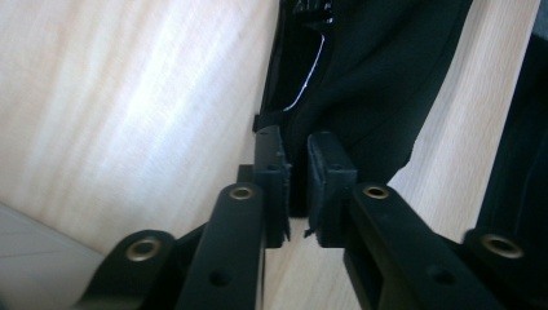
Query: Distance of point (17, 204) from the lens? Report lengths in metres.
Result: It's about 0.15 metres away.
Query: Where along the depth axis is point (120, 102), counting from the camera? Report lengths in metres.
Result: Estimated at 0.16 metres.
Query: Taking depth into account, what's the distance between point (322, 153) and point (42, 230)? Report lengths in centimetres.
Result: It comes to 14 centimetres.
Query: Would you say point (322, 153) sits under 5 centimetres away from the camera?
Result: No.
